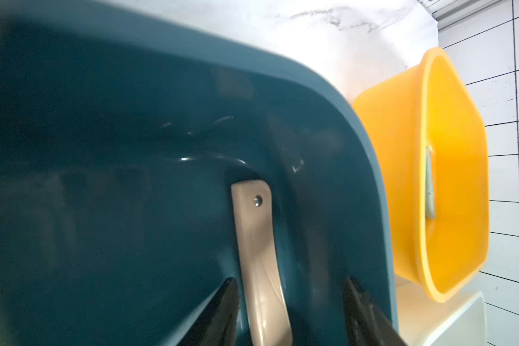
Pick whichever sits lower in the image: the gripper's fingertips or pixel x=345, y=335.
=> Pixel x=345, y=335.
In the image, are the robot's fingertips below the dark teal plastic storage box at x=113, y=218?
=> Yes.
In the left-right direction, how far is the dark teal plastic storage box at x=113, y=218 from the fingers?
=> Left: 65 millimeters.
